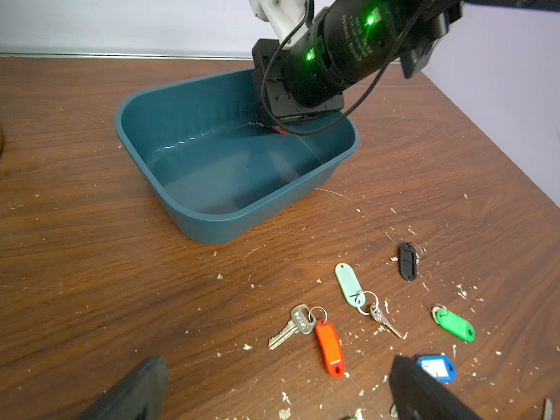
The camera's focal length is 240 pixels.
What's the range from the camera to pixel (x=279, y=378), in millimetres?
196 mm
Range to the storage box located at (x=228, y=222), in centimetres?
19.6 cm
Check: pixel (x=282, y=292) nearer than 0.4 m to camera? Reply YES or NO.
YES
